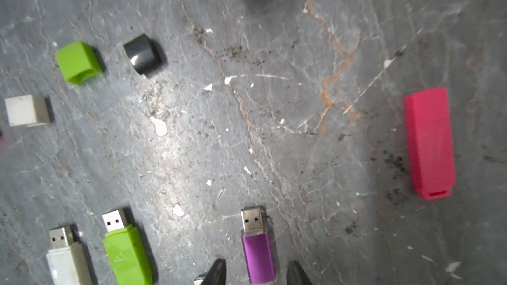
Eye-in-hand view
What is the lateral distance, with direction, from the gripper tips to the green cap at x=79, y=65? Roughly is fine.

left by 0.11 m

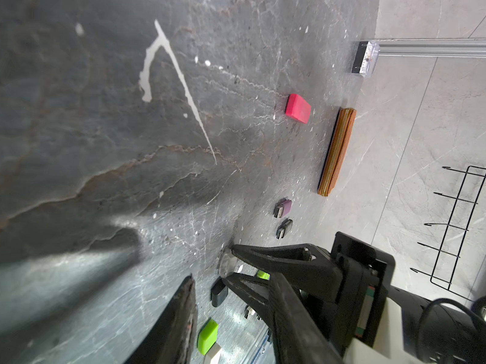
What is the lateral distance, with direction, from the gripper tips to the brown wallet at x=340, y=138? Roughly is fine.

right by 0.23 m

